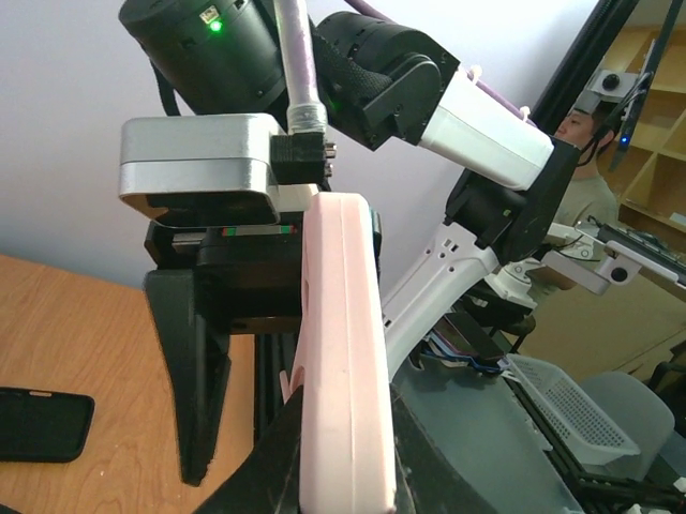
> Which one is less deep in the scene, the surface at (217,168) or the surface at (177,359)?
The surface at (217,168).
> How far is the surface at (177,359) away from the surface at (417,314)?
313 mm.
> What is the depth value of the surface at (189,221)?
158 mm.
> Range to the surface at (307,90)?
124 mm.
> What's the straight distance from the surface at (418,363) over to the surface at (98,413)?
555 mm.
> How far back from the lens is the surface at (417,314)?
434 mm.
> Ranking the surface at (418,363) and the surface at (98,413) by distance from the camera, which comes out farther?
The surface at (418,363).
